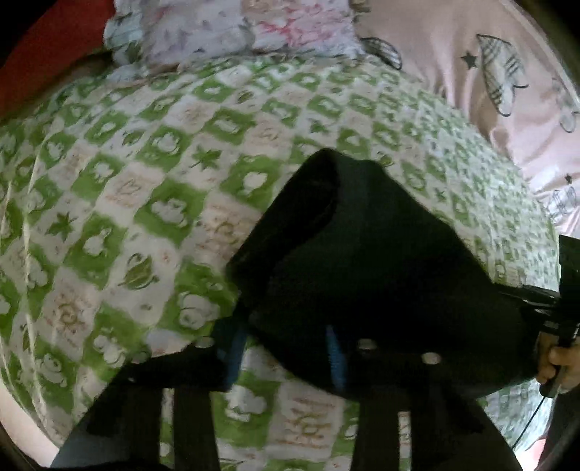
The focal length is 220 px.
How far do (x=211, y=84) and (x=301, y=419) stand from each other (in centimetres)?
30.2

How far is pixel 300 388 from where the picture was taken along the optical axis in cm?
10.5

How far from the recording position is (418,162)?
0.728ft

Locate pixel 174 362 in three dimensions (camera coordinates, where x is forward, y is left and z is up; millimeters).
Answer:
(65, 40, -43)

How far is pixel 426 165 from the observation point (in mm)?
225

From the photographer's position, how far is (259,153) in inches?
6.56

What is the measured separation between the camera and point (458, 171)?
0.248 metres

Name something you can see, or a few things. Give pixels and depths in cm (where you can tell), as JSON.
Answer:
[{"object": "green-and-white checked bedspread", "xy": [145, 202], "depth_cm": 12.7}, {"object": "pink quilt", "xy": [507, 90]}, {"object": "floral pillow", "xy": [254, 32]}, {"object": "black pants", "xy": [380, 261]}]

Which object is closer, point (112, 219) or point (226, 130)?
point (112, 219)

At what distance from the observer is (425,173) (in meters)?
0.218

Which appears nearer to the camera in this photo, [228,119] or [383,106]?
[228,119]

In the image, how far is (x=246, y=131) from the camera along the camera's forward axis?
0.566ft

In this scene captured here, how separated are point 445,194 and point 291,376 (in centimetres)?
25.6

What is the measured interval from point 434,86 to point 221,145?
0.475m

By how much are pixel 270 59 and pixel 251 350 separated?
33.6 cm

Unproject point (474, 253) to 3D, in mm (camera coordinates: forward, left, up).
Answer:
(193, -223, -12)

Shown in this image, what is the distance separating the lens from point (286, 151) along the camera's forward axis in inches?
6.83

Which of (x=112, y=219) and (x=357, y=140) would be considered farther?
(x=357, y=140)
